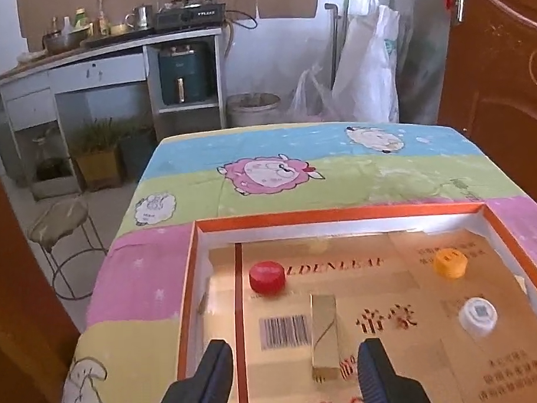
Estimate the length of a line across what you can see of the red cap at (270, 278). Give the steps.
Real size ~ 2.9 cm
Opposite edges: (249, 278), (285, 278)
Size in the image = 285 - 249 = 36 px
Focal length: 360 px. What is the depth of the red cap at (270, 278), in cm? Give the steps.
Depth = focal length * real size / size in the image = 360 * 2.9 / 36 = 29.0 cm
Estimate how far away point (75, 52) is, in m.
1.20
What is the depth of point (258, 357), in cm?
24.7
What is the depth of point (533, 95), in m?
0.63
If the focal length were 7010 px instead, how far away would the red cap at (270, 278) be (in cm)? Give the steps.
Depth = focal length * real size / size in the image = 7010 * 2.9 / 36 = 564.7 cm
